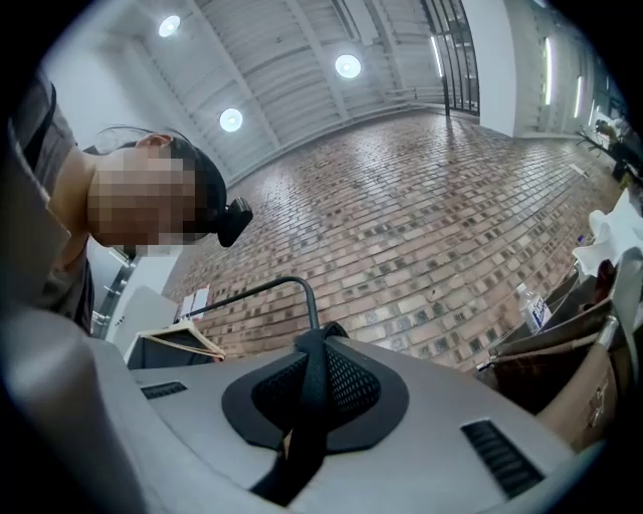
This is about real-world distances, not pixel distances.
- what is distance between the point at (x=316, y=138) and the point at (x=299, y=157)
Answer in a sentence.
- I'd say 149 centimetres.
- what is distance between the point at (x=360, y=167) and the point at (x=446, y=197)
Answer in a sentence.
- I'd say 90 centimetres.
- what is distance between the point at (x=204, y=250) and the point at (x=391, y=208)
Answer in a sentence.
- I'd say 206 centimetres.
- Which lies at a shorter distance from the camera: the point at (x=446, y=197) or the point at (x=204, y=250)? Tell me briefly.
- The point at (x=446, y=197), it seems.
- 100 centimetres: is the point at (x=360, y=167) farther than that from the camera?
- Yes
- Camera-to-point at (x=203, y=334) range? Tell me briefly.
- Estimated at 82 centimetres.
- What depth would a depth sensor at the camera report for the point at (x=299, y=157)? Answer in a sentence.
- The point at (x=299, y=157) sits about 250 centimetres away.
